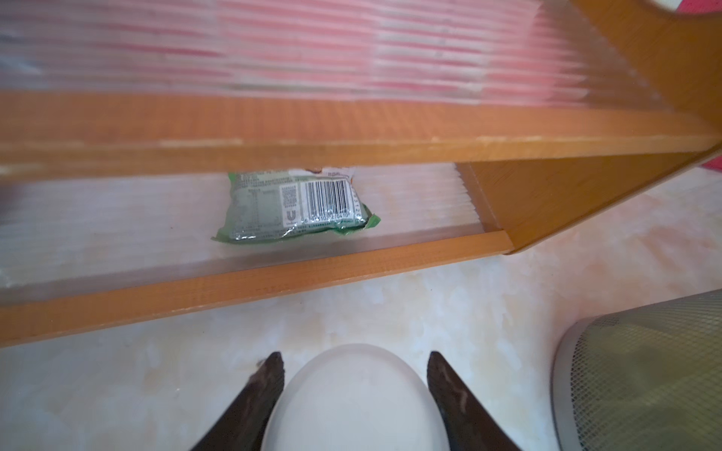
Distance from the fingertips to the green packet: 0.126 meters.
